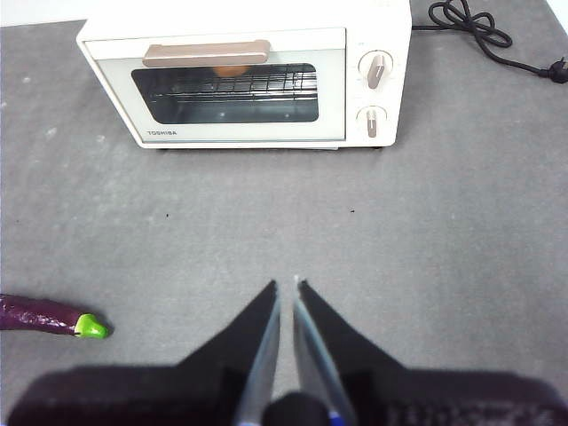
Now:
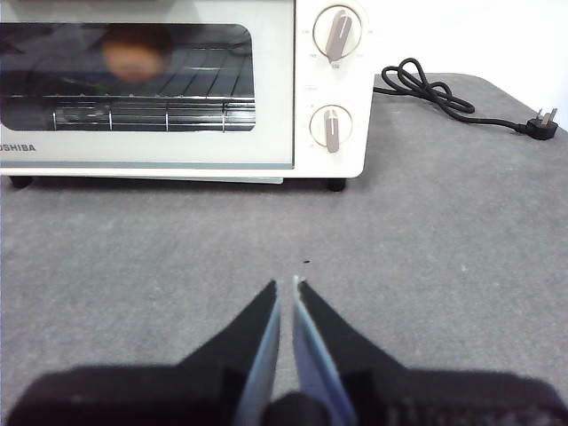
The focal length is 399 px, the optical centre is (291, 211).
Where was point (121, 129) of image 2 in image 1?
[228, 121]
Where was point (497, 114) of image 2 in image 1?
[531, 49]
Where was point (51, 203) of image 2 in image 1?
[188, 164]
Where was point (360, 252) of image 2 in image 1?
[387, 204]
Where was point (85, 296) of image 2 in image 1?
[228, 234]
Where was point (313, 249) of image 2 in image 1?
[357, 201]
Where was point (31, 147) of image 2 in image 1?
[174, 132]
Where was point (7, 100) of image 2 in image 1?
[156, 107]
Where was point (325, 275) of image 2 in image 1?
[363, 221]
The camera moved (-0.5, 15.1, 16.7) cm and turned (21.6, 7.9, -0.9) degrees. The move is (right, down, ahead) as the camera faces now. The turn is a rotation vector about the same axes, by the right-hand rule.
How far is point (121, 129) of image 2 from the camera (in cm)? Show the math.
In image 1: (228, 121)
Lens distortion: small
Without the rotation = (228, 121) rotated by (-21.6, -7.9, 0.9) degrees = (171, 272)
Disparity in y = 272 - 129 = 143 px
Pixels from centre = 272 - 211 = 61 px
Depth = (focal length * move down - pixels from centre * move ahead) / disparity = (399 * 15.1 - 61 * 16.7) / 143 = (6024.9 - 1018.7) / 143 = 5006.2 / 143 = 35.0 cm
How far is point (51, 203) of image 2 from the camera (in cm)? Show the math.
In image 1: (188, 164)
Lens distortion: small
Without the rotation = (188, 164) rotated by (-21.6, -7.9, 0.9) degrees = (122, 316)
Disparity in y = 316 - 203 = 113 px
Pixels from centre = 316 - 211 = 105 px
Depth = (focal length * move down - pixels from centre * move ahead) / disparity = (399 * 15.1 - 105 * 16.7) / 113 = (6024.9 - 1753.5) / 113 = 4271.4 / 113 = 37.8 cm
